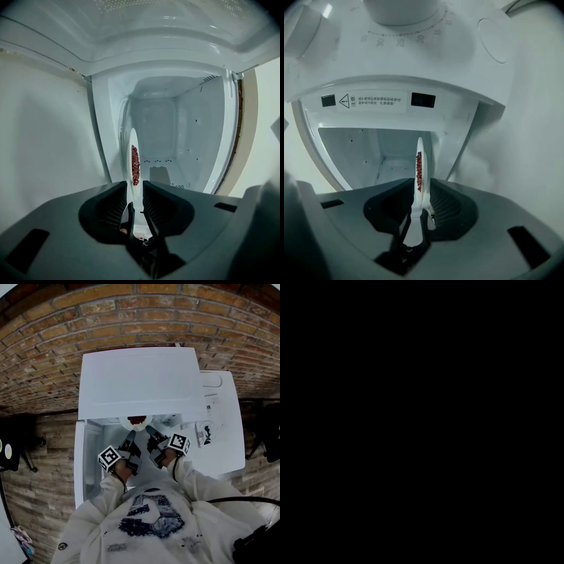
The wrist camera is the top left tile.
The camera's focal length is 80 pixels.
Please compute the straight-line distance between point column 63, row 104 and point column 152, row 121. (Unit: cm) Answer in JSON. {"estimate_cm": 32.7}
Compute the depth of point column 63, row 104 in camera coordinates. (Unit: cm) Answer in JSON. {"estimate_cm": 6.8}
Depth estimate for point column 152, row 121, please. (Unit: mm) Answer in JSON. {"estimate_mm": 359}
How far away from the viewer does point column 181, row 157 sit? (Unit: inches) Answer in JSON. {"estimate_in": 12.6}
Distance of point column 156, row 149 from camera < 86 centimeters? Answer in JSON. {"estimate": true}
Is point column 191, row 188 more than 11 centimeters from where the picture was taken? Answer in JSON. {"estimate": true}
